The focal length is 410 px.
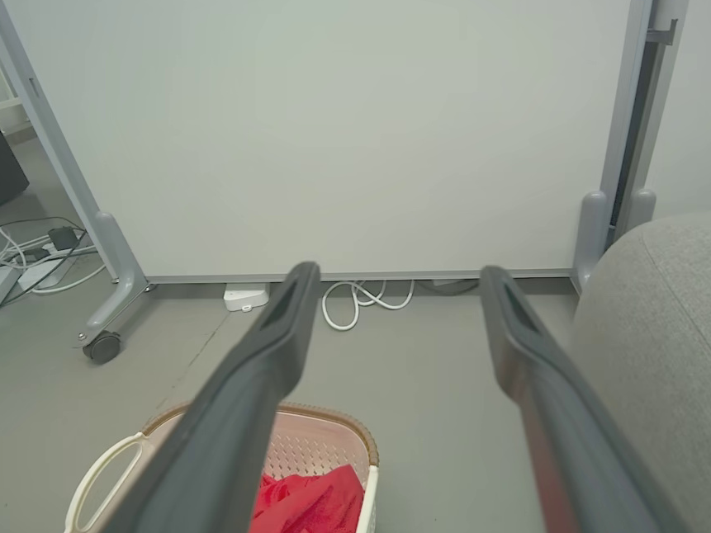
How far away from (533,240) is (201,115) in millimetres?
625

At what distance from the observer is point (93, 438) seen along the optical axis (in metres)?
0.705

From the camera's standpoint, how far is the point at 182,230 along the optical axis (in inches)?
33.91

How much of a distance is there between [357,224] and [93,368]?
1.958 feet

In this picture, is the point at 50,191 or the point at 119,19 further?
the point at 50,191

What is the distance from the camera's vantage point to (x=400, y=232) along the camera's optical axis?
0.761 m

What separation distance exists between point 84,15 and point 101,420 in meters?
0.664

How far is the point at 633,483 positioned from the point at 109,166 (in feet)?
3.070

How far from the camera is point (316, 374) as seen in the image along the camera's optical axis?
73.4cm

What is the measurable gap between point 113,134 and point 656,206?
38.38 inches

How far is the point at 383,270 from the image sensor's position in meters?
0.820

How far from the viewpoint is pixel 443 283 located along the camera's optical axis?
87.3 cm

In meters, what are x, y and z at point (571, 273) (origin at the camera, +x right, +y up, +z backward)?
(0.416, -0.014, -0.736)

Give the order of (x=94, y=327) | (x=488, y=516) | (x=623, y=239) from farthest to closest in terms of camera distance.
1. (x=94, y=327)
2. (x=488, y=516)
3. (x=623, y=239)

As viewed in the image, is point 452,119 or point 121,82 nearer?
point 452,119

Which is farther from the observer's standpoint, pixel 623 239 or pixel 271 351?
pixel 623 239

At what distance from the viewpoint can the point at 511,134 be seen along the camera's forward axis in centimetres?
61.7

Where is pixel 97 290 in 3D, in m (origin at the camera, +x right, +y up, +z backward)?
(-0.659, -0.060, -1.102)

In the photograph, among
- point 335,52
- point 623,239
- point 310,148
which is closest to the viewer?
point 623,239

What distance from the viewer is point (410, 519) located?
1.662ft

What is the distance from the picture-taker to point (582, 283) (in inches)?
27.74

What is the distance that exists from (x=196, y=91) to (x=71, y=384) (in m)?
0.604

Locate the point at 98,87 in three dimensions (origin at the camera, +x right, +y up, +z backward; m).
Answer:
(-0.438, 0.307, -0.717)
